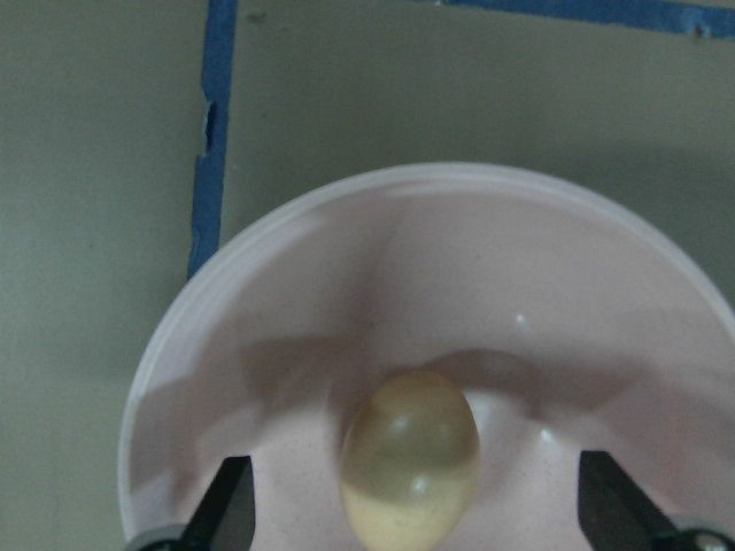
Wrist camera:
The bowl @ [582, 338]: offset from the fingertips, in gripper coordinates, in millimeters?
right by 54 mm, up by 38 mm and forward by 11 mm
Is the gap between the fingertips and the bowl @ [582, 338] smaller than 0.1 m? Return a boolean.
true
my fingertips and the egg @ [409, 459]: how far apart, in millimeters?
7 mm
